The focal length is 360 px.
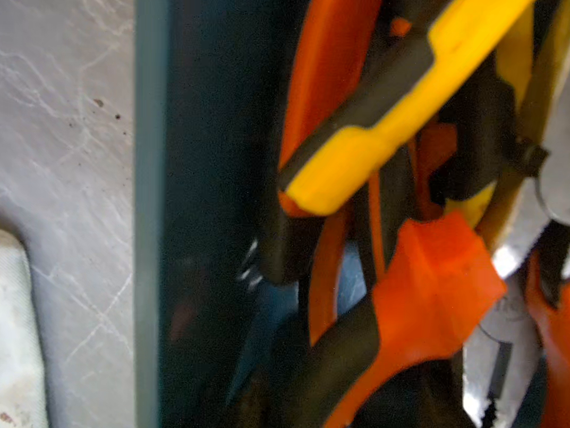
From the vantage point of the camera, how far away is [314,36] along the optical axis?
2.70 inches

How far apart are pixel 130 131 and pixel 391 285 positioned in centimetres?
11.5

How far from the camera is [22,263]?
16.7 centimetres

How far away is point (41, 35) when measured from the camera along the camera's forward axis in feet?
0.458

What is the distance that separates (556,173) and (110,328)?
0.578ft

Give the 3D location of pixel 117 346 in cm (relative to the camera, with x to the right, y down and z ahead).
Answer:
(-7.1, 5.3, 17.4)

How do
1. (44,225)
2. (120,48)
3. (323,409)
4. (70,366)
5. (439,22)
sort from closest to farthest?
(439,22)
(323,409)
(120,48)
(44,225)
(70,366)

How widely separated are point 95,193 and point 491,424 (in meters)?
0.151

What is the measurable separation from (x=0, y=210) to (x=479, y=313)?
187mm

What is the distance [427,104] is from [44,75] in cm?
14.6

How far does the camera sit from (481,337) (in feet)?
0.245

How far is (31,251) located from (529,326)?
18.7cm

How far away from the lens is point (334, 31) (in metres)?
0.068

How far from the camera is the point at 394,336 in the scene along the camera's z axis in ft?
0.208

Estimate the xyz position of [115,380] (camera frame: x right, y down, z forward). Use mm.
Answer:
(-74, 69, 181)

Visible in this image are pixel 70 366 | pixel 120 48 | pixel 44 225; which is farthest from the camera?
pixel 70 366

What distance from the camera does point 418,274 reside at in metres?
0.059

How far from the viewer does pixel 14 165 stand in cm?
16.0

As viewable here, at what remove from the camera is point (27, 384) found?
18.5cm

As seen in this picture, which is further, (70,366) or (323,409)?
(70,366)

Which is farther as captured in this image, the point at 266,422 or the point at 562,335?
the point at 266,422

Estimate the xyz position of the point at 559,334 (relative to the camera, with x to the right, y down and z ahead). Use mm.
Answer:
(51, 21, 61)

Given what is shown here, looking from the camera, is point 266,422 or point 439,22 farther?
point 266,422
